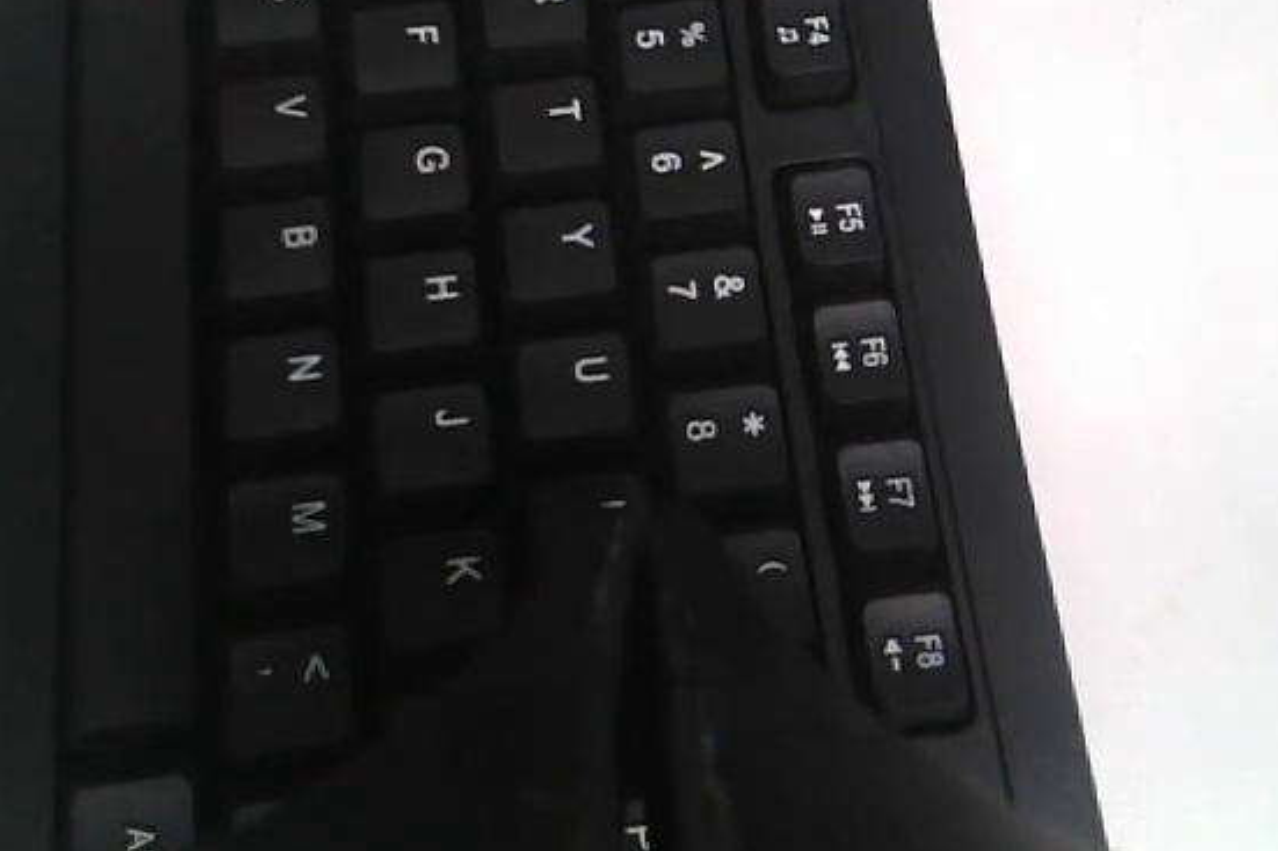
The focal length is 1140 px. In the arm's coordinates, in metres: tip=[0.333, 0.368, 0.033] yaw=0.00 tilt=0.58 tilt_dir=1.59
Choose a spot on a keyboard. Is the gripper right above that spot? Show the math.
Keyboard: pixel (418, 170)
Spot straight below the gripper: (634, 640)
Error right in the image: about -0.031 m
Error up in the image: about 0.063 m
Image right, in the arm's axes = (cos(yaw), sin(yaw)) = (cos(0.00), sin(0.00)) = (1.000, 0.000)
Image up, in the arm's axes = (-sin(yaw), cos(yaw)) = (0.000, 1.000)
Move = error right * image right + error up * image up = -0.031 * (1.000, 0.000) + 0.063 * (0.000, 1.000) = (-0.031, 0.063) m
New position = tip + move = (0.333, 0.368) + (-0.031, 0.063) = (0.302, 0.431) m
Distance to move = sqrt((-0.031)^2 + 0.063^2) = 0.070 m
Lined up (within 0.02 m)? 0.070 >= 0.02, so no
